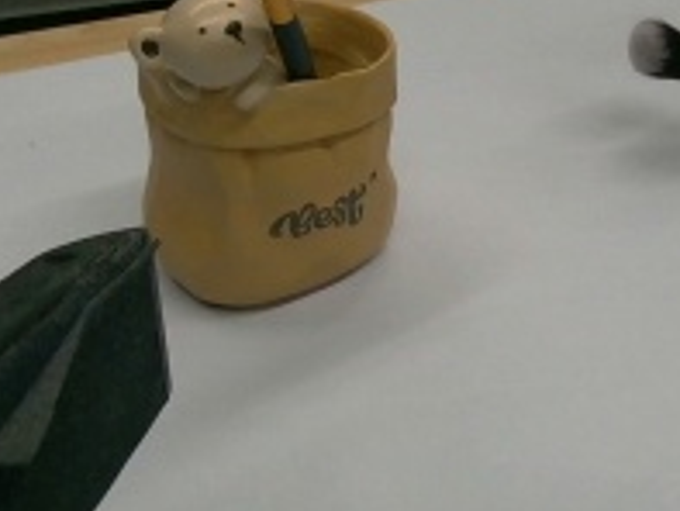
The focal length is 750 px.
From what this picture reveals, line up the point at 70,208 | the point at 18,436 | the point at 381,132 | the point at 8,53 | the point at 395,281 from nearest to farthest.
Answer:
the point at 18,436 < the point at 381,132 < the point at 395,281 < the point at 70,208 < the point at 8,53

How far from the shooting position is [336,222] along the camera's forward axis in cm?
24.3

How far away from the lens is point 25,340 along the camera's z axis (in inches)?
2.65

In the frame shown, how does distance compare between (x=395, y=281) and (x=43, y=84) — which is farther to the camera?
(x=43, y=84)

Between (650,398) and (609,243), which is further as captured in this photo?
(609,243)

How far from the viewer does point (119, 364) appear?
81 millimetres

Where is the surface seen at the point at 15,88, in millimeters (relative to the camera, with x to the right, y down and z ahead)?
(-152, -80, 380)

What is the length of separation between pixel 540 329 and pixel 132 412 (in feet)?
0.597

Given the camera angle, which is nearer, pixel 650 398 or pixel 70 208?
pixel 650 398

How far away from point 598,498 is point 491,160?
17.4cm

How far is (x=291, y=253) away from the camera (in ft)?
0.789

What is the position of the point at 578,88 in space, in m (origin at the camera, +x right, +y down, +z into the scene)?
(0.129, -0.091, 0.390)

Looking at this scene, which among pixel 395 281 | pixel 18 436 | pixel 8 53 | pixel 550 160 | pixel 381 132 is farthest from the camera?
pixel 8 53

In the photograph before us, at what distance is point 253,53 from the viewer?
0.198 meters

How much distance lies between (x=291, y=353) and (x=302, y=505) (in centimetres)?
5.3

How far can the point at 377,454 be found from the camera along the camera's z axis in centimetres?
20.7

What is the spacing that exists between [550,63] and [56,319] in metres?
0.393

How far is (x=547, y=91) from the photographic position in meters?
0.387

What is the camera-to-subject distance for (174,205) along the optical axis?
0.786ft

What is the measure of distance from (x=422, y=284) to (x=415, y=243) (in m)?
0.023

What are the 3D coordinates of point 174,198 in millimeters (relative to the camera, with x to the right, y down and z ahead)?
(-49, -18, 239)

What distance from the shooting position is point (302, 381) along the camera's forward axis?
22.8cm

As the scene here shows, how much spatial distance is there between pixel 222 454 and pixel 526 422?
84mm
